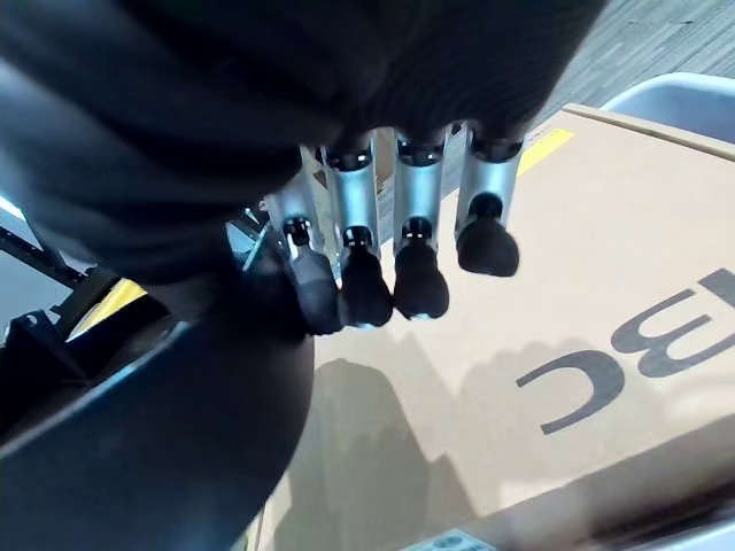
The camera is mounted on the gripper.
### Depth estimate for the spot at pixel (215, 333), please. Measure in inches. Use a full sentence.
The camera is separated from the spot at pixel (215, 333) by 3.5 inches.

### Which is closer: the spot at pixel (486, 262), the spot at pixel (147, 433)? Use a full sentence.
When the spot at pixel (486, 262) and the spot at pixel (147, 433) are compared by distance to the camera, the closer is the spot at pixel (147, 433).

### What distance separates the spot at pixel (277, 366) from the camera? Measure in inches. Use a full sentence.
The camera sees the spot at pixel (277, 366) at a depth of 4.1 inches.

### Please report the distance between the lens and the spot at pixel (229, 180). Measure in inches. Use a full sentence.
Seen from the camera, the spot at pixel (229, 180) lies at a depth of 2.5 inches.

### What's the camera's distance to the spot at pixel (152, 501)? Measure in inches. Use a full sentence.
The estimated depth of the spot at pixel (152, 501) from the camera is 3.1 inches.

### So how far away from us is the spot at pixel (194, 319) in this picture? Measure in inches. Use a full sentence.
The scene depth at the spot at pixel (194, 319) is 3.4 inches.

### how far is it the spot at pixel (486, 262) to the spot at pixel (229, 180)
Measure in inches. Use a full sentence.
The real-world distance between the spot at pixel (486, 262) and the spot at pixel (229, 180) is approximately 2.8 inches.

